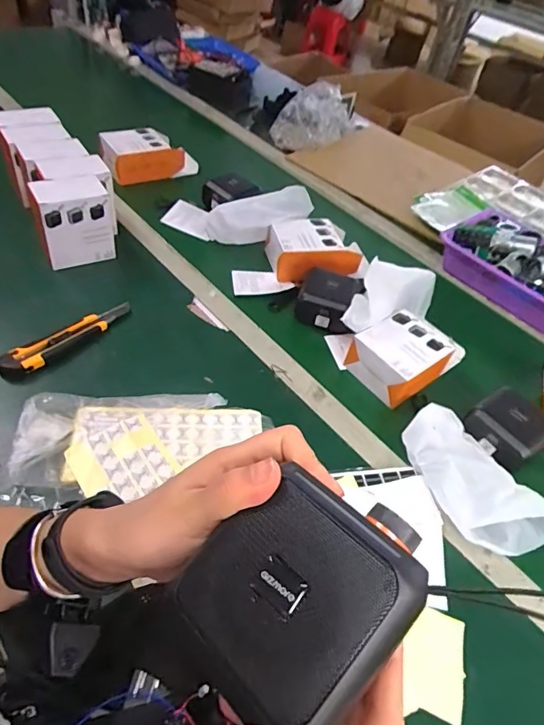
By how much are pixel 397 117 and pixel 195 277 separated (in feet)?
4.340

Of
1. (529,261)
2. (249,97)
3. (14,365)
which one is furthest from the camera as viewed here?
(249,97)

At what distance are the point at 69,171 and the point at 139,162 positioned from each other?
0.258 metres

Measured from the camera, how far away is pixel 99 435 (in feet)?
1.703

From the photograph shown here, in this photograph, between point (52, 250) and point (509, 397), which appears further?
point (52, 250)

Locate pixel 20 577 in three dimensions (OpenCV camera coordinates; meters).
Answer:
(-0.168, 0.144, 0.308)

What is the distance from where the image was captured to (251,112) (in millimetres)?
1297

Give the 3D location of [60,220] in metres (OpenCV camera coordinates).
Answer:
(-0.310, -0.208, 0.675)

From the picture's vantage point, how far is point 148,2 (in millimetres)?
1757

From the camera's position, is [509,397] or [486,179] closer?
[509,397]

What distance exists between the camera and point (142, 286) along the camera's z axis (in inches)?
29.57

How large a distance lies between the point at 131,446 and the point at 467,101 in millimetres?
2085

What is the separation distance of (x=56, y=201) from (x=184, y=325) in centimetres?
24.9

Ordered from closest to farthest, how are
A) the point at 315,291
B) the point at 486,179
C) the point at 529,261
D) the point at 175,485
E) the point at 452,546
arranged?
the point at 175,485
the point at 452,546
the point at 315,291
the point at 529,261
the point at 486,179

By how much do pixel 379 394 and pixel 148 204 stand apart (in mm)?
581

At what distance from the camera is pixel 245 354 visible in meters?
0.655

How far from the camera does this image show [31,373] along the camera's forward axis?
57.8 cm

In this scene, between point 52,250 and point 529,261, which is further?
point 529,261

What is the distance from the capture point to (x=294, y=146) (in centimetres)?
119.0

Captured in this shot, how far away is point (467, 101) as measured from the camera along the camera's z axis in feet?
6.314

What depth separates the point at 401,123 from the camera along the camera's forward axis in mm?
1685

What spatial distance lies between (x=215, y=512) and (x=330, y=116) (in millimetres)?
1212

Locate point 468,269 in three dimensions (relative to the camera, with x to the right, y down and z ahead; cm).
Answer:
(36.0, -17.2, 84.6)
